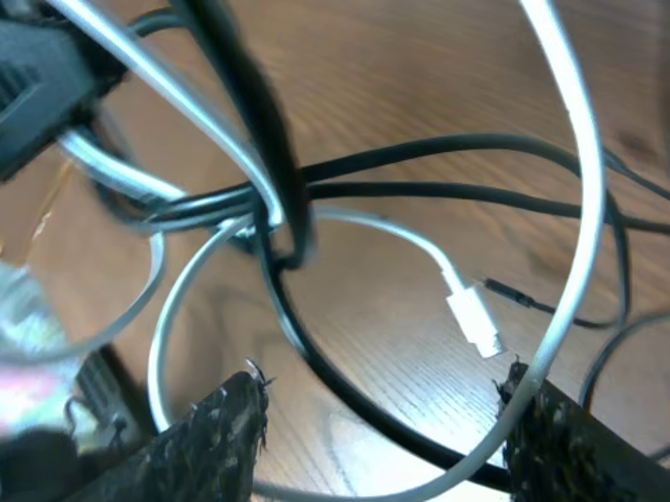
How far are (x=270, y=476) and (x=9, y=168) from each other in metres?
0.39

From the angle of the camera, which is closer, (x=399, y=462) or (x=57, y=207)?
(x=399, y=462)

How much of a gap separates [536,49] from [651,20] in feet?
0.28

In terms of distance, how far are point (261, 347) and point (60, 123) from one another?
383mm

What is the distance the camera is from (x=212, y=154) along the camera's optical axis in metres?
0.61

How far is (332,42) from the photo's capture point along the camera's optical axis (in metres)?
0.52

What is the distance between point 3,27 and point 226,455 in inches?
4.58

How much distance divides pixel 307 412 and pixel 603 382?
259mm

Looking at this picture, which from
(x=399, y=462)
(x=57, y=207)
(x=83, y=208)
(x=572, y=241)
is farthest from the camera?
(x=57, y=207)

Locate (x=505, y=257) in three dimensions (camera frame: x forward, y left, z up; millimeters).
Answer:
(354, -138, -5)

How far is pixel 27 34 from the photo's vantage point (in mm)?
117

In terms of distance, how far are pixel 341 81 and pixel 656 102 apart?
12.11 inches

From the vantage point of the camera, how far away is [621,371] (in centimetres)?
29.1

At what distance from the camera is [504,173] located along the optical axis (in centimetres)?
36.9

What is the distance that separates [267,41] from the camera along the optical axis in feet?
1.96

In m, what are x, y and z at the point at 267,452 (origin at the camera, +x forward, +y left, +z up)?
(0.454, 0.066, -0.200)

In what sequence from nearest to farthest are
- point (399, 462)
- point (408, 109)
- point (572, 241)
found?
point (572, 241)
point (399, 462)
point (408, 109)

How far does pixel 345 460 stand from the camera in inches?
15.78

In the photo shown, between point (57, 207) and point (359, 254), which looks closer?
point (359, 254)

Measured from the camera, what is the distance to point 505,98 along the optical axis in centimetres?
38.3

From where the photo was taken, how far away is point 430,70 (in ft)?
1.43

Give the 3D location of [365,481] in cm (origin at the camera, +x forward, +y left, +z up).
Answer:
(38.6, -2.6, -19.8)

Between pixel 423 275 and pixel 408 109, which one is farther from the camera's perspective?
pixel 408 109
